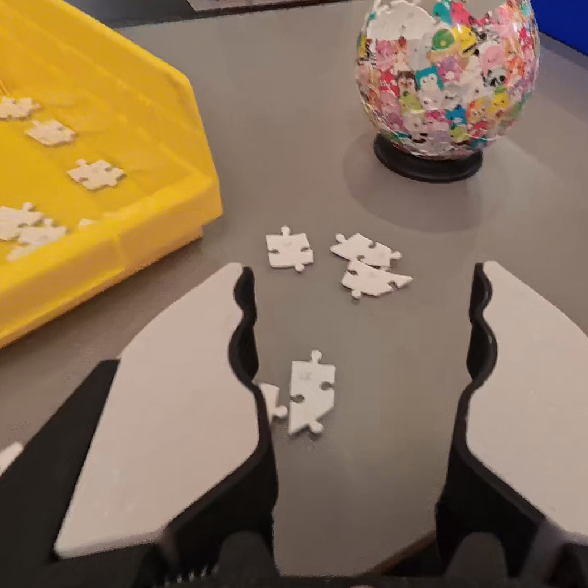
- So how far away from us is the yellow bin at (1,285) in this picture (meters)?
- I'd say 0.227 meters.
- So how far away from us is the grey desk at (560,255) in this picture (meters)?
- I'd say 0.286 meters.
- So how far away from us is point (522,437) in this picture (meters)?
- I'd say 0.068 meters.
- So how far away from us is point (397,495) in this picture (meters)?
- I'd say 0.199 meters.
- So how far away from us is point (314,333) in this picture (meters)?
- I'd say 0.260 meters.
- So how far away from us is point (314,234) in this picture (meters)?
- I'd say 0.313 meters.
